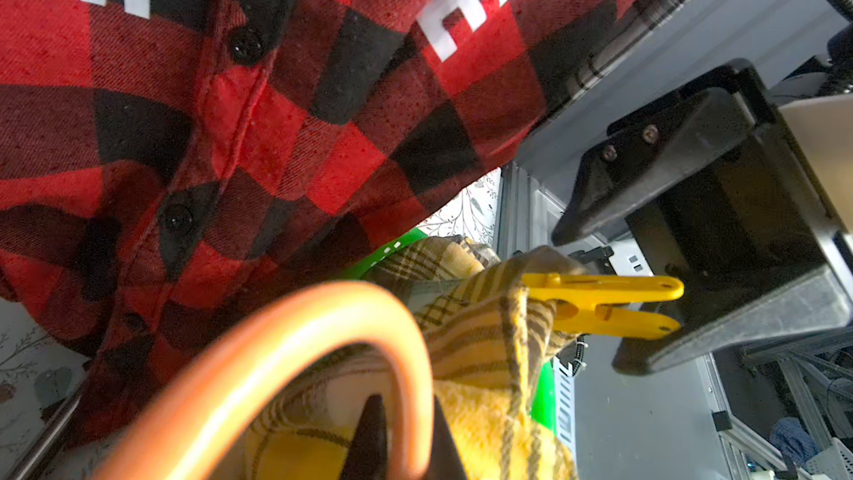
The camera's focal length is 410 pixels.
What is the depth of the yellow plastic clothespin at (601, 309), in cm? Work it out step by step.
True size ~ 2.1 cm
Endpoints: (601, 334), (602, 275)
Size in pixels = sqrt((602 - 601)**2 + (334 - 275)**2) = 59 px
Distance = focal length * true size / size in pixels = 410 * 2.1 / 59 = 14.6 cm
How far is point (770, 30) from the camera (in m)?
0.585
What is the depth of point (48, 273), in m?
0.219
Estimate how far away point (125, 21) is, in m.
0.149
